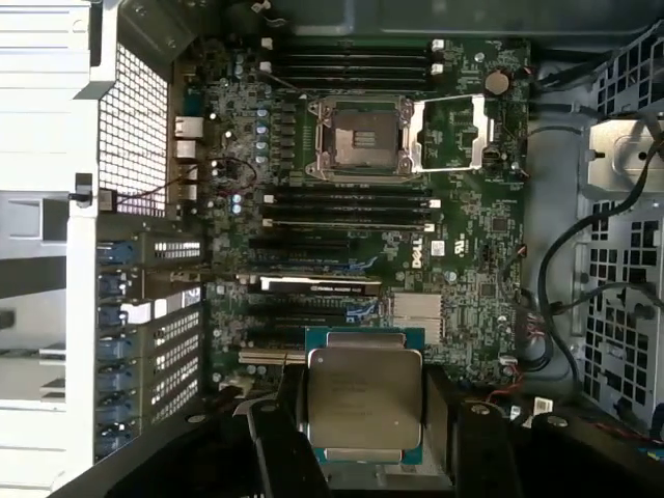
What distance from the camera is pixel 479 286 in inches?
14.47

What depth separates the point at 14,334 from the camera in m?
0.404

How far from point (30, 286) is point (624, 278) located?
477 millimetres

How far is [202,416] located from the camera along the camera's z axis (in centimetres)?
10.3

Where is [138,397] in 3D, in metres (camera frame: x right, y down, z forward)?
(-0.129, 0.096, 0.270)

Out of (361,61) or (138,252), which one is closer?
(138,252)

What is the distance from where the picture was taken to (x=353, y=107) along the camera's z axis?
0.365 m

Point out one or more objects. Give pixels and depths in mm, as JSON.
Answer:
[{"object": "cpu", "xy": [365, 399], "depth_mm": 155}]

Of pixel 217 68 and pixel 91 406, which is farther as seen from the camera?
pixel 217 68

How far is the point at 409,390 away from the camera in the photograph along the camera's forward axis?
15.4 centimetres

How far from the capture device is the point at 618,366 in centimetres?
32.3

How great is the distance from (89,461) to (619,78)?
469 mm

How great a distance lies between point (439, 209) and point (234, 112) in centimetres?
20.3

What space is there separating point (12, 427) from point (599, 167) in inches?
23.02

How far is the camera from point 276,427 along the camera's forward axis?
0.331 feet

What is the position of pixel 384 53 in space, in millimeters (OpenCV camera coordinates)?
(46, -178, 361)

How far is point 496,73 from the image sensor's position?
35.7cm

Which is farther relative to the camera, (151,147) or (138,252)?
(151,147)
